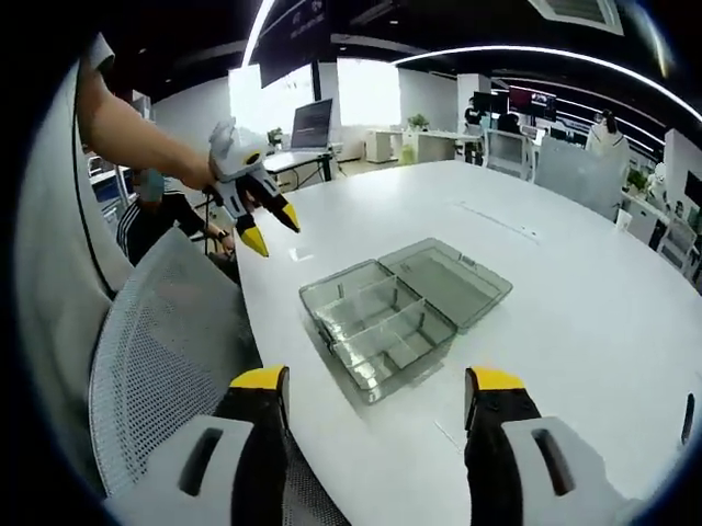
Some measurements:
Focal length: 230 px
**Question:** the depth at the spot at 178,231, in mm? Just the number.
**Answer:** 262

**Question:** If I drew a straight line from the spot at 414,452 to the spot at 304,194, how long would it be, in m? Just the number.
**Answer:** 0.794

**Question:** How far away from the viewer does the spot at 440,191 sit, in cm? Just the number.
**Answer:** 71.3

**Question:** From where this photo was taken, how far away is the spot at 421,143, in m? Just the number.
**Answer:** 3.534

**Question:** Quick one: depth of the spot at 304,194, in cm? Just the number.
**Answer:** 77.1

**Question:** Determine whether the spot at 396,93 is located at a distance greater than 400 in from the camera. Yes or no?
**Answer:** no

